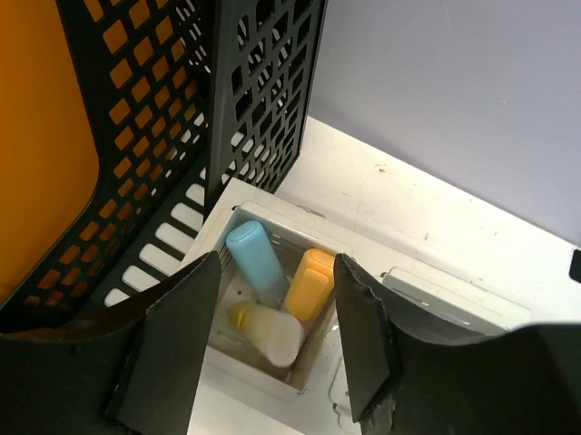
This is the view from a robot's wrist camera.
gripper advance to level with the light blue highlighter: 3.8 cm
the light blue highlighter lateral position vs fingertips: left: 1.8 cm
